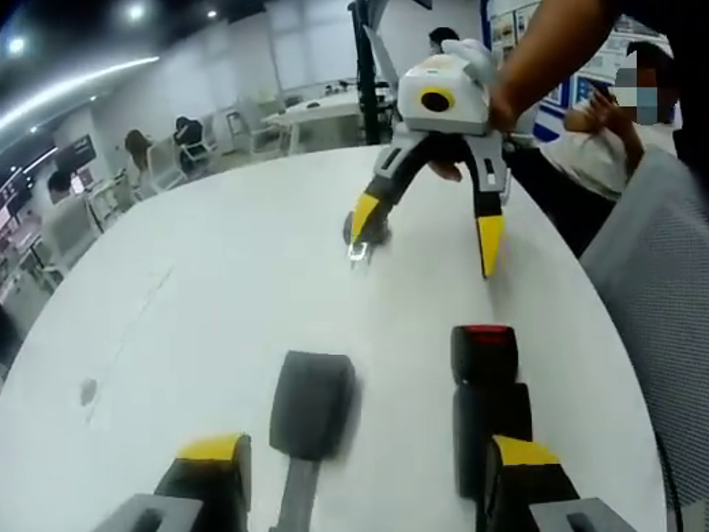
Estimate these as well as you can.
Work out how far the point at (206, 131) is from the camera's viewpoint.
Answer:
Approximately 3904 mm.
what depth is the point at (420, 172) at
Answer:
Close to 528 mm.
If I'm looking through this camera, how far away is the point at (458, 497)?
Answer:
129 mm or so.
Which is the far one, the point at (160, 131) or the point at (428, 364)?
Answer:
The point at (160, 131) is further away.
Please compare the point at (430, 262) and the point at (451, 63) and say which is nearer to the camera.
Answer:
The point at (451, 63) sits closer.
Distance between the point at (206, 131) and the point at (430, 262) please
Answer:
About 4904 mm.
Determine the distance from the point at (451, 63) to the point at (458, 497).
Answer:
My estimate is 331 mm.
